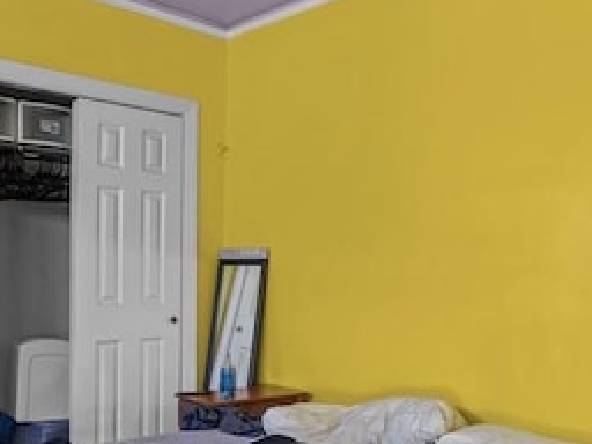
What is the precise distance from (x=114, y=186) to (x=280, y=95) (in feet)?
3.33

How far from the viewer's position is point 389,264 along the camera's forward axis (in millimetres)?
3462

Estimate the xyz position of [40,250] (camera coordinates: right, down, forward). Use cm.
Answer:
(-166, 19, 488)

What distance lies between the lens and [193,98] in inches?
167

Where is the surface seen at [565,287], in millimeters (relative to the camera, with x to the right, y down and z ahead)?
(1029, 254, 2815)

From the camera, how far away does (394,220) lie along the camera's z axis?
11.3 ft

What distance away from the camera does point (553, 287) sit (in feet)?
9.35

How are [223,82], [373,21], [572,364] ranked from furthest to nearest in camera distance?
[223,82] > [373,21] > [572,364]

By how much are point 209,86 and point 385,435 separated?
2.36 metres

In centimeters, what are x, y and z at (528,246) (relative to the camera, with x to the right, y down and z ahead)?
(92, 10, 293)

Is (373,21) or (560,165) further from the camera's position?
(373,21)

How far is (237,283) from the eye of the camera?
13.8ft

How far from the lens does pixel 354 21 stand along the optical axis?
12.1 ft

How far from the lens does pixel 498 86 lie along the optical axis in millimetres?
3076

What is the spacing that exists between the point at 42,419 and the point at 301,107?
8.00 ft

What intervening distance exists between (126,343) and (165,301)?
12.5 inches

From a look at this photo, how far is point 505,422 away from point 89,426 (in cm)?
209

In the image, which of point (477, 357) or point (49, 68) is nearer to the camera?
point (477, 357)

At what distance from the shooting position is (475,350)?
3087mm

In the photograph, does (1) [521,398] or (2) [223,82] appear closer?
(1) [521,398]

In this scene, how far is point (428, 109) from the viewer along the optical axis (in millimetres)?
3327

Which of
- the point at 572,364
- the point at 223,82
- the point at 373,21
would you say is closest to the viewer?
the point at 572,364

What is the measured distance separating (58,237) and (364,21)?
251 cm
